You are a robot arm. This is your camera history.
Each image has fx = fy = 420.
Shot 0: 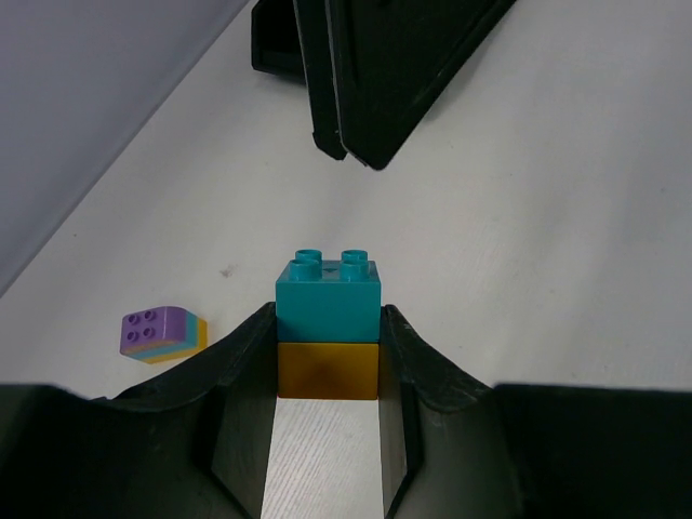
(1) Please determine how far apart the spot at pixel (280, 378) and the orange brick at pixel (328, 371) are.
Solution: 1.5 cm.
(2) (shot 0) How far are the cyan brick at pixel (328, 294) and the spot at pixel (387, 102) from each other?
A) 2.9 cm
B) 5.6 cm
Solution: B
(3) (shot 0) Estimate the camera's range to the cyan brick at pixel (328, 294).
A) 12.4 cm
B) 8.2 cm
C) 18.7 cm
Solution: A
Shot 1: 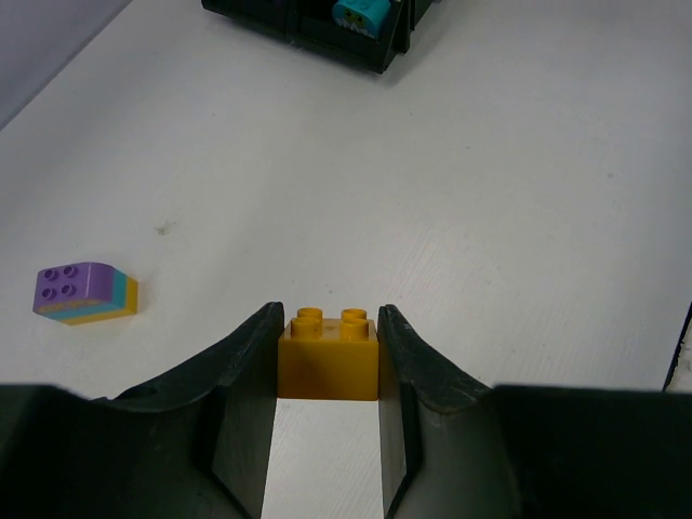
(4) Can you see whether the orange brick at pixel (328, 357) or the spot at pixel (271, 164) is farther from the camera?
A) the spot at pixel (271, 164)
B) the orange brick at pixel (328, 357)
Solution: A
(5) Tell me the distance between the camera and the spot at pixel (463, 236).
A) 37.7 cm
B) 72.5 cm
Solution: A
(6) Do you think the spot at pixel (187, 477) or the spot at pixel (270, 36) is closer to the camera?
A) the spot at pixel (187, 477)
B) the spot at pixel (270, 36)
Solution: A
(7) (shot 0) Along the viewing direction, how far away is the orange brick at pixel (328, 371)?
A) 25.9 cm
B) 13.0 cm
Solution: B
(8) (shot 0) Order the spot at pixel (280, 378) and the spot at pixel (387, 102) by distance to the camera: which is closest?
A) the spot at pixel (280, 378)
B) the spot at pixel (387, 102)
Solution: B
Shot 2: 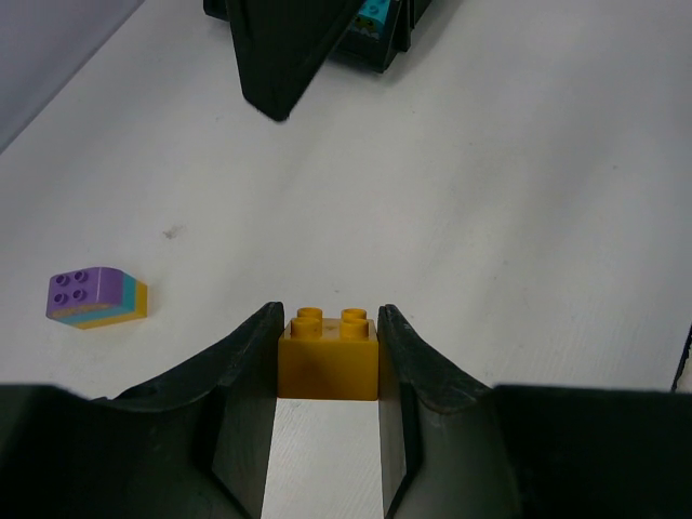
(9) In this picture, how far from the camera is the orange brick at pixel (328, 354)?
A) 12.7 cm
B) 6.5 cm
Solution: A
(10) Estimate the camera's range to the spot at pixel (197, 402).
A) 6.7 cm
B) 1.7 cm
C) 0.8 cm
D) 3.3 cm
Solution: A
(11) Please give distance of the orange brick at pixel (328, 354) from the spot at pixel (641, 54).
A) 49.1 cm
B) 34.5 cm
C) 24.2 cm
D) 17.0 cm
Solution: A
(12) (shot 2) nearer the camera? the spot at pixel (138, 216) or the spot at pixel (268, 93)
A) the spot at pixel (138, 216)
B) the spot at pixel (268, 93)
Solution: B
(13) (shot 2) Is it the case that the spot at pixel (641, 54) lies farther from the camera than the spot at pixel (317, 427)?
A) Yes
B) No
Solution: A
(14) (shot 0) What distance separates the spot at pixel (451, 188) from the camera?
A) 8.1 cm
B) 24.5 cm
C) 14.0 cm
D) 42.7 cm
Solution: D
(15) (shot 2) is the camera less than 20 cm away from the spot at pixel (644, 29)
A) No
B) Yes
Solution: A
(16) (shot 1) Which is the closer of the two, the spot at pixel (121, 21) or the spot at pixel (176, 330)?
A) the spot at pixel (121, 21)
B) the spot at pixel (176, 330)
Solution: B
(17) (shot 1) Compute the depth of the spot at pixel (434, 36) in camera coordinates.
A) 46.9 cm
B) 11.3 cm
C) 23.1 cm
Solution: A
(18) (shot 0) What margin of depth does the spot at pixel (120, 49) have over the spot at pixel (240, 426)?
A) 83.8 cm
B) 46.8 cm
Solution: B
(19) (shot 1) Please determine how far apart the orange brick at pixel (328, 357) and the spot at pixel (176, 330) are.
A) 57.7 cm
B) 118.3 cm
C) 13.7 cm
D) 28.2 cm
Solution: D
